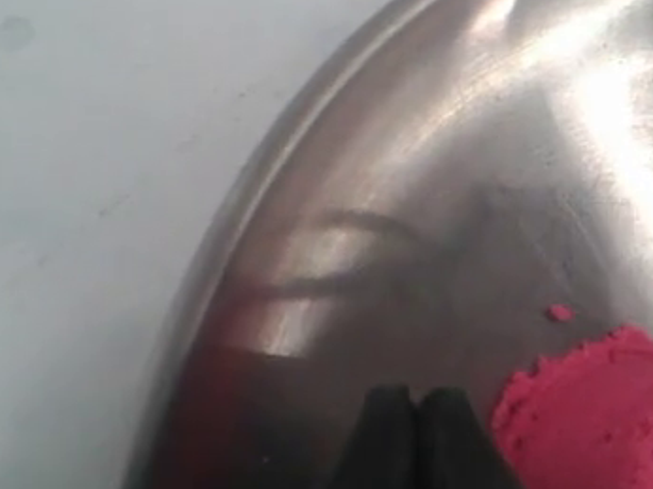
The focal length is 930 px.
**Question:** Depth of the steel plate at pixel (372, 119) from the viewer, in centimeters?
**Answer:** 14.1 cm

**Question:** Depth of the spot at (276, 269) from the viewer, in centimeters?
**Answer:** 12.9 cm

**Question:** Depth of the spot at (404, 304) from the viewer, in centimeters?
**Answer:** 14.6 cm

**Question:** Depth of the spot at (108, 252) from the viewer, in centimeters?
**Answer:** 13.0 cm

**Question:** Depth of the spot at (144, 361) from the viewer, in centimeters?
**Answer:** 12.9 cm

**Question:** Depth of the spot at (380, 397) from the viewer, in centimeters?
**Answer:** 11.2 cm

